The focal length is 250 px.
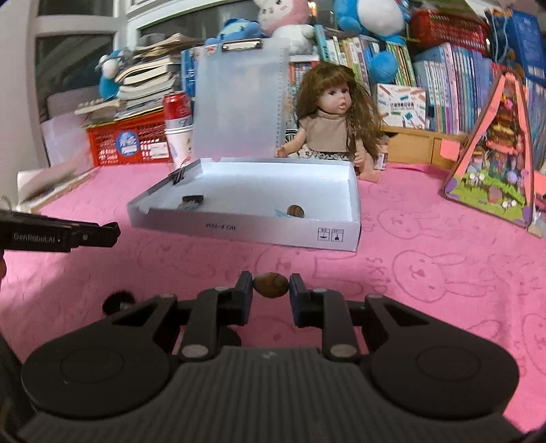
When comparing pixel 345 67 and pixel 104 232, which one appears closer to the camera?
pixel 104 232

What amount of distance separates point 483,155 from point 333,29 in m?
0.444

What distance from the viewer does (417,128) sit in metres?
0.479

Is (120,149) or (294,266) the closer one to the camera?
(294,266)

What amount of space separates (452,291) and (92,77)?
1082mm

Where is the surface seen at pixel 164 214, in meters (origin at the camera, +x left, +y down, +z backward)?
(0.130, -0.004, -0.292)

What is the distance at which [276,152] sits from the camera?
0.510m

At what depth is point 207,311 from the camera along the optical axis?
7.7cm

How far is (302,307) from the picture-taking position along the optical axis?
0.311 feet

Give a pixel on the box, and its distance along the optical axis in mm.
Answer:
[246, 230], 273 mm

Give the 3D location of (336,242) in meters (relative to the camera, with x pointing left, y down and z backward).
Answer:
(-0.067, 0.025, -0.253)

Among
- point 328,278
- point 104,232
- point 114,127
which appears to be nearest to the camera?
point 104,232

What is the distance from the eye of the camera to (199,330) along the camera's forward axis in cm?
6.5

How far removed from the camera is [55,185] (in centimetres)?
49.3

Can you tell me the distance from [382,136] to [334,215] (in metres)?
0.261

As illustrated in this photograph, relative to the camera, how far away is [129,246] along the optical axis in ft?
0.914

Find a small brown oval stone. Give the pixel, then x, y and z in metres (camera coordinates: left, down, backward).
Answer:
(271, 285), at (-0.001, 0.038, -0.140)

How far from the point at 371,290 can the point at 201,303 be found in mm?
171

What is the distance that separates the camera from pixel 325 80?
0.403m
